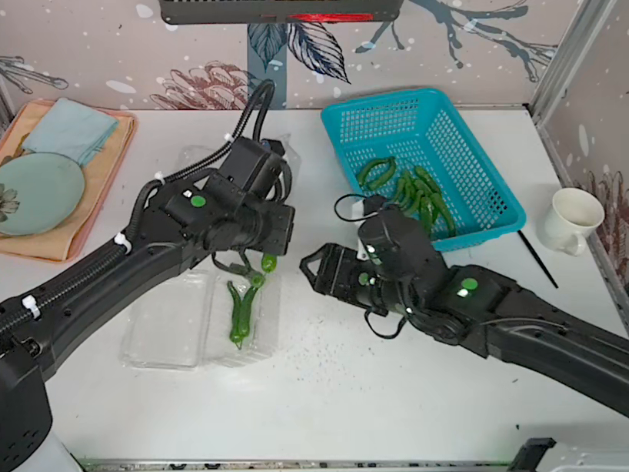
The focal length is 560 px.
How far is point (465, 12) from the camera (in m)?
1.093
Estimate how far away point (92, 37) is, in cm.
112.3
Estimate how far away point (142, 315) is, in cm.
92.6
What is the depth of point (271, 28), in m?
1.126
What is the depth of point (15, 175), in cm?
110.8
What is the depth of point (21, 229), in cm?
102.4
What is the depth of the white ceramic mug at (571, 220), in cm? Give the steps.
Endpoints: (557, 248), (585, 191)
True span ≈ 11.1 cm
Span in the image = √((585 - 557)² + (248 - 191)²) = 64 px
Depth = focal length × true span / span in the image = 560 × 11.1 / 64 = 97.1 cm
